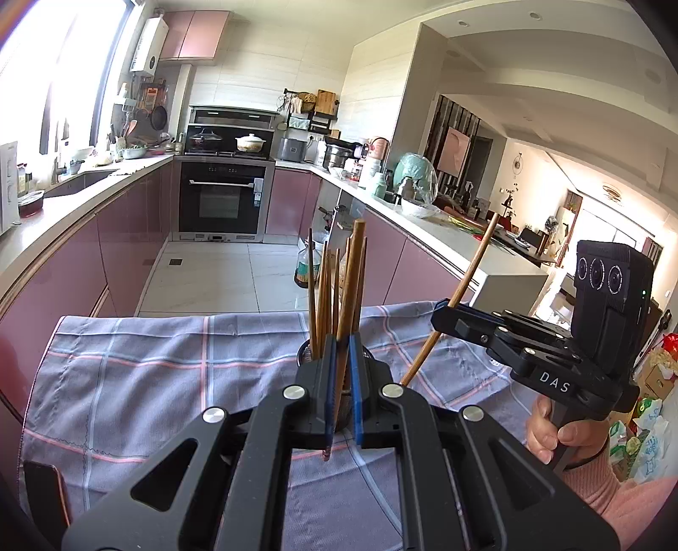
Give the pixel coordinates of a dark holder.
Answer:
[305, 354]

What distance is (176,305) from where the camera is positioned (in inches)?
52.43

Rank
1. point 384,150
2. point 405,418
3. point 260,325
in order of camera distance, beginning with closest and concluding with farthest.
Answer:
point 405,418
point 260,325
point 384,150

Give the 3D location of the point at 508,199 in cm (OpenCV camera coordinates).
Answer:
(300.8, -134.9, 385.8)

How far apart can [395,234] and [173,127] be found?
2294mm

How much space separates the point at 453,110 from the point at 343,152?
229.8 cm

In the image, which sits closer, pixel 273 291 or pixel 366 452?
pixel 366 452

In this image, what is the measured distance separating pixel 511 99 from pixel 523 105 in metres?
0.186

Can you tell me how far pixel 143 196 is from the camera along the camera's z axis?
1115 mm

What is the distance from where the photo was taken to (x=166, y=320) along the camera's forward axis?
34.8cm

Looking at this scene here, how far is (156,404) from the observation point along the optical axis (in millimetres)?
227

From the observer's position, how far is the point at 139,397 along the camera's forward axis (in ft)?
0.731

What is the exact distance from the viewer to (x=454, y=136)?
3038 mm

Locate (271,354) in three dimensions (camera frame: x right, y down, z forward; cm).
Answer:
(-10.4, 12.0, 36.8)

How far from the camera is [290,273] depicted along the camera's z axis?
6.549 feet

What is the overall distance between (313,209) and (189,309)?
135.5 centimetres

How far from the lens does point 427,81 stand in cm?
141.3

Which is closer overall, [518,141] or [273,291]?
[273,291]
